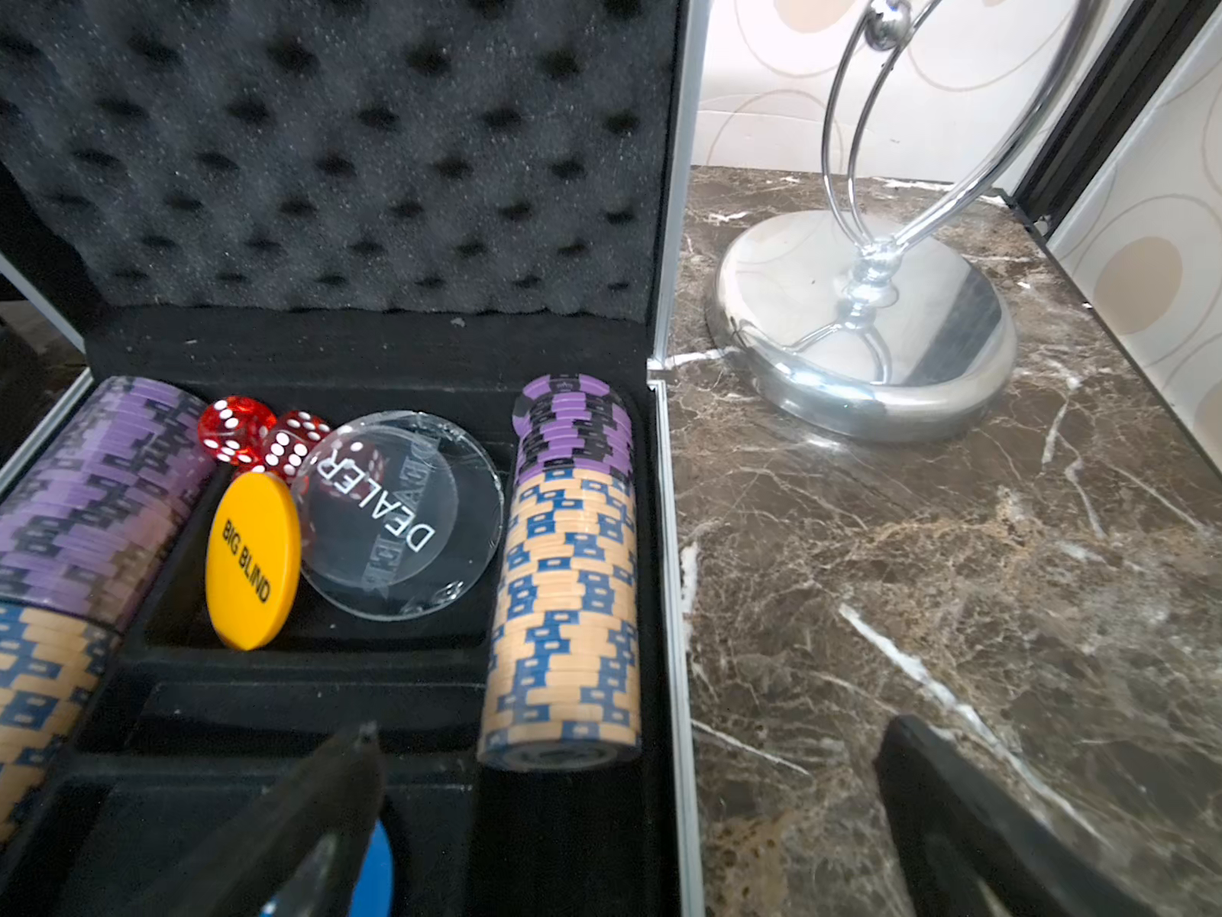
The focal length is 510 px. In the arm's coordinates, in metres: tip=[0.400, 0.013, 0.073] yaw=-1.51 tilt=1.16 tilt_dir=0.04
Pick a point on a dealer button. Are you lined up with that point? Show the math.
Dealer button: pixel (397, 512)
Spot straight below the gripper: (621, 793)
Gap right in the picture ≈ -0.075 m
Gap up in the picture ≈ 0.071 m
Picture right, in the arm's axes = (cos(yaw), sin(yaw)) = (cos(-1.51), sin(-1.51)) = (0.061, -0.998)
Picture up, in the arm's axes = (-sin(yaw), cos(yaw)) = (0.998, 0.061)
Move = gap right × picture right + gap up × picture up = -0.075 × (0.061, -0.998) + 0.071 × (0.998, 0.061) = (0.066, 0.079) m
New position = tip + move = (0.400, 0.013) + (0.066, 0.079) = (0.466, 0.092) m
Distance to move = √(0.066² + 0.079²) = 0.103 m
Lined up (within 0.02 m)? 0.103 ≥ 0.02, so no
